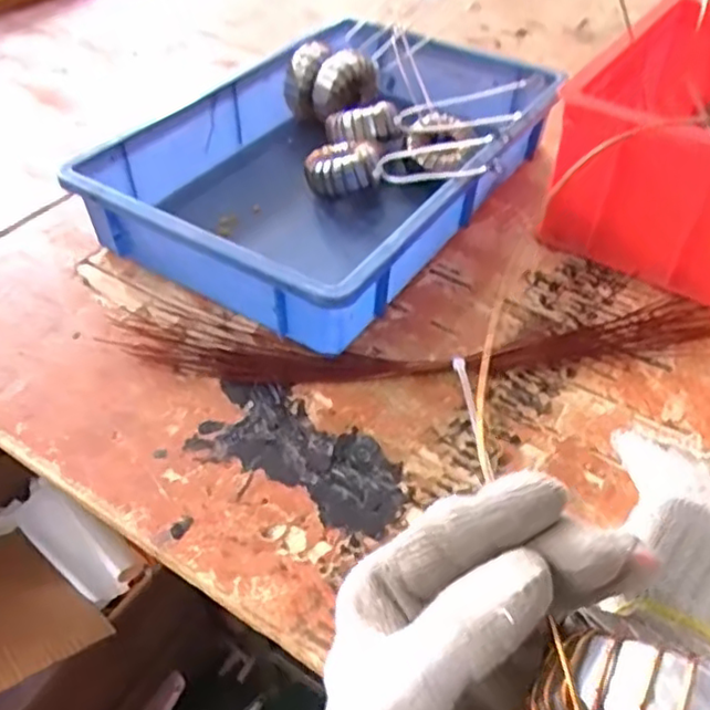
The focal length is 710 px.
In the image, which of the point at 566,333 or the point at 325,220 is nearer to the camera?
the point at 566,333

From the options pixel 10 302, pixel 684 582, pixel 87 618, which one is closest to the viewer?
pixel 684 582

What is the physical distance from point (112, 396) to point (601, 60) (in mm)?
488

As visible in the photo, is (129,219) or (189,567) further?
(129,219)

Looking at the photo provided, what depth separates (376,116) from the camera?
2.253ft

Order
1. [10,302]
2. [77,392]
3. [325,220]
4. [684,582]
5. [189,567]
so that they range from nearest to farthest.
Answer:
[684,582]
[189,567]
[77,392]
[10,302]
[325,220]

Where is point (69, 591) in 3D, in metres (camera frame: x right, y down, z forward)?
(-0.368, 0.304, 0.911)

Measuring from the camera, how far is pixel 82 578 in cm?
91.7

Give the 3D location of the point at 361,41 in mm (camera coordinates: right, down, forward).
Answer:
(7, -344, 776)

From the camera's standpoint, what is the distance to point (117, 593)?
0.900 meters

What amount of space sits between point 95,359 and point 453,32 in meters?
0.666

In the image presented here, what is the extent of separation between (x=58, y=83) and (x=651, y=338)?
767 mm

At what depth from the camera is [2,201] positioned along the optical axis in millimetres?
709

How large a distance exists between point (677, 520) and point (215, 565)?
0.263m

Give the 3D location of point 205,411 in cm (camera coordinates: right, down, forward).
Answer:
(-10.8, 4.1, 51.0)

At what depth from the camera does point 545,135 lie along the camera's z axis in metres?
0.727

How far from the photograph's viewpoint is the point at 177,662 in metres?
1.035

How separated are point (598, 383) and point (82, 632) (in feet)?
2.115

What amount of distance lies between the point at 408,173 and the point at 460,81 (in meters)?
0.164

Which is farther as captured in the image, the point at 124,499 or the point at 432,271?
the point at 432,271

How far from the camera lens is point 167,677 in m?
1.003

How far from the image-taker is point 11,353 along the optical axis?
0.552 metres

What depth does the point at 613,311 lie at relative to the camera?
1.960 feet
